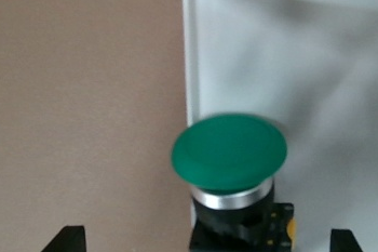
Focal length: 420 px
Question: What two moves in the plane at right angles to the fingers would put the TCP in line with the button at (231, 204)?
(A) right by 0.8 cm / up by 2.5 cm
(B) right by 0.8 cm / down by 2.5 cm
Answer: (A) right by 0.8 cm / up by 2.5 cm

